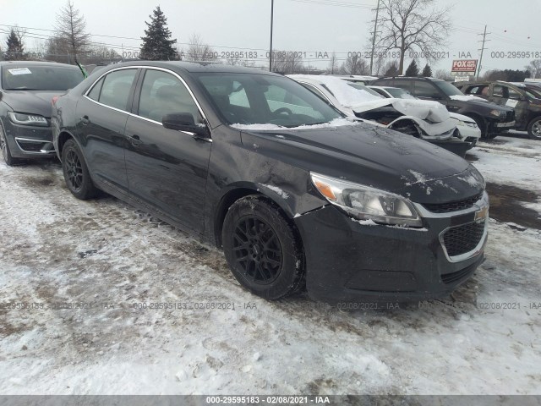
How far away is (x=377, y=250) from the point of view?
227 cm

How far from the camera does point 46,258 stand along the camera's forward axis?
10.8 ft

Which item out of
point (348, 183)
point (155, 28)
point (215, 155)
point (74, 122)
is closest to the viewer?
point (348, 183)

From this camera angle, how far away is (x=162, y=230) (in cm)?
391

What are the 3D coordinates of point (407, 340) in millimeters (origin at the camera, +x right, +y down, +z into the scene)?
(845, 850, 2412)

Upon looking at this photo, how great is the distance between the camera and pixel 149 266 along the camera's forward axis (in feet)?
10.5

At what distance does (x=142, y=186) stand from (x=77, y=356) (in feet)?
5.65

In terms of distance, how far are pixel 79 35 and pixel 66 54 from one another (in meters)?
4.07

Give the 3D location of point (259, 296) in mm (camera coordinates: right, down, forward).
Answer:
(-81, 665, 2775)

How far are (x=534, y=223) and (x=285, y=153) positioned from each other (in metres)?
3.55

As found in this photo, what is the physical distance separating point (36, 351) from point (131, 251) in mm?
1292

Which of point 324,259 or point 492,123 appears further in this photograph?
point 492,123

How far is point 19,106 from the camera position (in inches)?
225

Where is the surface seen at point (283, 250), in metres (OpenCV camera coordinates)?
(0.08, 0.31, 2.50)

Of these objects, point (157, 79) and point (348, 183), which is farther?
point (157, 79)

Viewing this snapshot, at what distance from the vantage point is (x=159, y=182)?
3365mm

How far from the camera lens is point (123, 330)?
2.44 metres

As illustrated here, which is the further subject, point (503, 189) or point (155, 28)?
point (155, 28)

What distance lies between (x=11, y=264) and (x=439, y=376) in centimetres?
325

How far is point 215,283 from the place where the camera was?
299 cm

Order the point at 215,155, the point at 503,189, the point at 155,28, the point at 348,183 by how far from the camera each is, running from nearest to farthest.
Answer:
the point at 348,183, the point at 215,155, the point at 503,189, the point at 155,28

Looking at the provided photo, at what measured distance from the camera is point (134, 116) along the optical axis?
3.60 metres

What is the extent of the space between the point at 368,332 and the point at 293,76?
6.86 metres
